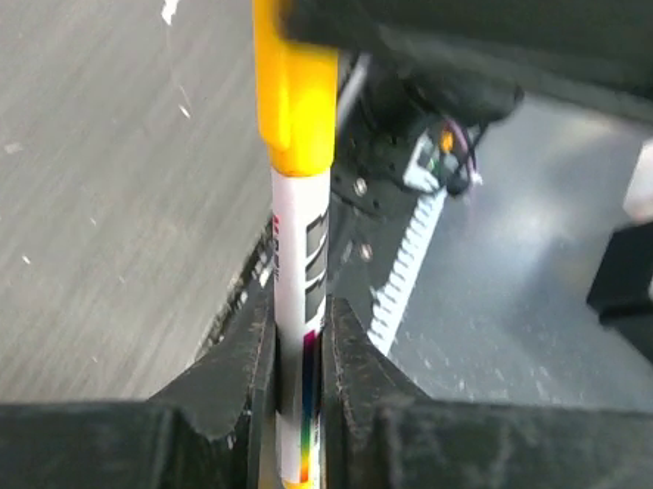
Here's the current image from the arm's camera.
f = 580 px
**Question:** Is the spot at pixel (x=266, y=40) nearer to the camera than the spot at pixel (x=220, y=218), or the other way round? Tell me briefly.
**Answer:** The spot at pixel (x=266, y=40) is closer to the camera.

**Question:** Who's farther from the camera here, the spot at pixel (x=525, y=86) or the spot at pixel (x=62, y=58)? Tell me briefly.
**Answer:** The spot at pixel (x=62, y=58) is deeper.

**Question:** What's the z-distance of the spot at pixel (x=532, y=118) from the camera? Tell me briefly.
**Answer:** I'd estimate 61.4 cm.

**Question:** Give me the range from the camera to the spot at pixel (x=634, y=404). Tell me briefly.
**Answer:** Approximately 57.6 cm.

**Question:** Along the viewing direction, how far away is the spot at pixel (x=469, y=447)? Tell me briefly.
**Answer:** 3.4 cm, roughly.

